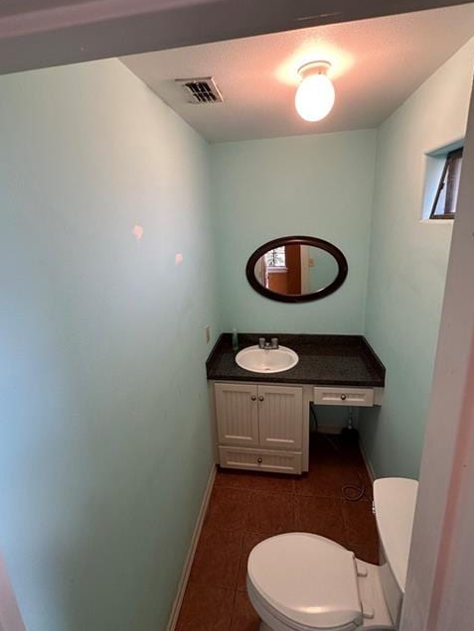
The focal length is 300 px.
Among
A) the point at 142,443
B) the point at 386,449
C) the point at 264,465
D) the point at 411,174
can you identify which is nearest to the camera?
the point at 142,443

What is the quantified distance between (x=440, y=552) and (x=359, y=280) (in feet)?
6.28

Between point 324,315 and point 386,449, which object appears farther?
point 324,315

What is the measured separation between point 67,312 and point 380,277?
1.75 meters

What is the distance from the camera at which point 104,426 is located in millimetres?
920

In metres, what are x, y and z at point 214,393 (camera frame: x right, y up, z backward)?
(-0.15, -0.52, -2.06)

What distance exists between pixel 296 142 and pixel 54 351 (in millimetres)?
1916

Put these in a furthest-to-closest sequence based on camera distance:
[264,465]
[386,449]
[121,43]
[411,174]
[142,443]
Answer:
1. [264,465]
2. [386,449]
3. [411,174]
4. [142,443]
5. [121,43]

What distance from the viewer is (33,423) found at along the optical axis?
672 mm

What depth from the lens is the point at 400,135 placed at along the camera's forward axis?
1490 mm

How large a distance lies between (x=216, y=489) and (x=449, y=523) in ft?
6.60

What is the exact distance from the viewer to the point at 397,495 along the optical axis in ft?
3.81

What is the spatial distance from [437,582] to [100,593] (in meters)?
0.93

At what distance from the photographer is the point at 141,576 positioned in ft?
3.86

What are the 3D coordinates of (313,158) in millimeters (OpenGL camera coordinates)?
(513, 1062, -1937)

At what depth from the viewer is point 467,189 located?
34cm

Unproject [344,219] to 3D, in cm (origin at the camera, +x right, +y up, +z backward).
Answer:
(75, 67, -204)

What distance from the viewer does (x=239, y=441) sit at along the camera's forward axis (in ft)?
7.08

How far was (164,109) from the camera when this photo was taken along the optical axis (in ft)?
4.32

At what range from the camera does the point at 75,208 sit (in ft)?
2.53

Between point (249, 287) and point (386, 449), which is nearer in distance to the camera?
point (386, 449)

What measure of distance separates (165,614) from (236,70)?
2281 mm

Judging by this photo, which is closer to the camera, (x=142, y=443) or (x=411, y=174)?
(x=142, y=443)
